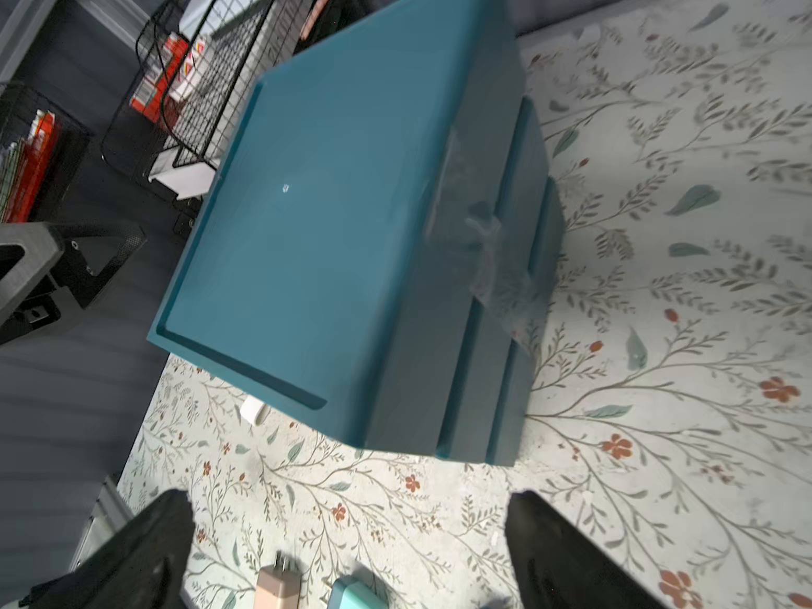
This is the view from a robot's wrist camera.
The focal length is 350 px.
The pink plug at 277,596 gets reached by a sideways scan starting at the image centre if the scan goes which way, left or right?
left
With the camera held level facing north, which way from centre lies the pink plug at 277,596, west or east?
west
